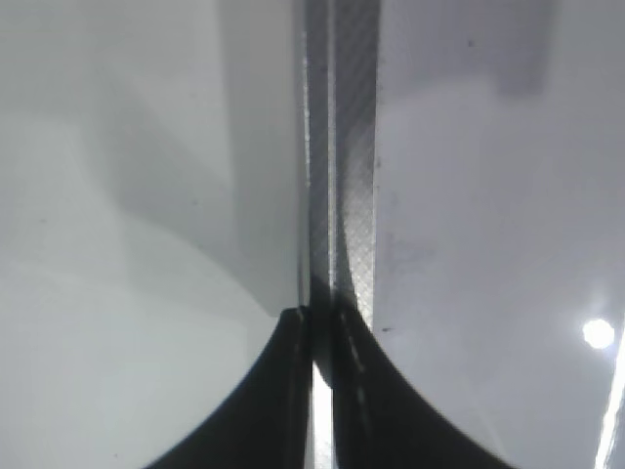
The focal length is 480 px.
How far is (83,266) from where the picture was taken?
12.0cm

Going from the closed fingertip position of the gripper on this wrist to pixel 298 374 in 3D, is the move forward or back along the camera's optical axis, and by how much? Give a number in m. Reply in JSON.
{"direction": "back", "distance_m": 0.031}

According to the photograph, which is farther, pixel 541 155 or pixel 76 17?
pixel 541 155

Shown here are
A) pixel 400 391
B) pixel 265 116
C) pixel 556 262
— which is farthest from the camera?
pixel 556 262

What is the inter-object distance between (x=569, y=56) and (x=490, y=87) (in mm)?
20

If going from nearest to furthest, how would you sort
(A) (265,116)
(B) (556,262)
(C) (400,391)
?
(C) (400,391)
(A) (265,116)
(B) (556,262)

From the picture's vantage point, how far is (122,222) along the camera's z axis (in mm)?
117

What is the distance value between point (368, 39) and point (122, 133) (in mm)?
59

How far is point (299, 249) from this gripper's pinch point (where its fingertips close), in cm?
2.9

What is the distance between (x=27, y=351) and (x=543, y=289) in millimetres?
142

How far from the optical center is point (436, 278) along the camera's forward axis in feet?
0.435

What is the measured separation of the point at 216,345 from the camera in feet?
0.439

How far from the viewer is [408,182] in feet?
0.397

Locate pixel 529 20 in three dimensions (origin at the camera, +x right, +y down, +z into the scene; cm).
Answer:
(4.9, -4.5, 11.0)

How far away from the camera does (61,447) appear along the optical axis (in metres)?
0.140

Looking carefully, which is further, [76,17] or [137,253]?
[137,253]

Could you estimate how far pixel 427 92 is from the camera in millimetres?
113

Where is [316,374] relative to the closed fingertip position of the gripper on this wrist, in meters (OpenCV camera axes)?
(-0.002, 0.006, 0.009)

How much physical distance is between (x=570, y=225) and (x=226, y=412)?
0.349ft

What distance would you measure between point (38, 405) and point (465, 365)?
123 mm

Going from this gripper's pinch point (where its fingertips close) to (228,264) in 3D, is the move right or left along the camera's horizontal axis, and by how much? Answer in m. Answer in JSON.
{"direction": "left", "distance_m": 0.025}

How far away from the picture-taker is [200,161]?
114 mm

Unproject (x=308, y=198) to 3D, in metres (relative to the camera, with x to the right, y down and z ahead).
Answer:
(-0.001, -0.005, 0.116)

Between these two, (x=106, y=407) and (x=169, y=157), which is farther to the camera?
(x=106, y=407)

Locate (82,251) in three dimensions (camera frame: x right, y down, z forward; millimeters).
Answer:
(-56, 8, 119)

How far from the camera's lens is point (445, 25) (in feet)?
0.354
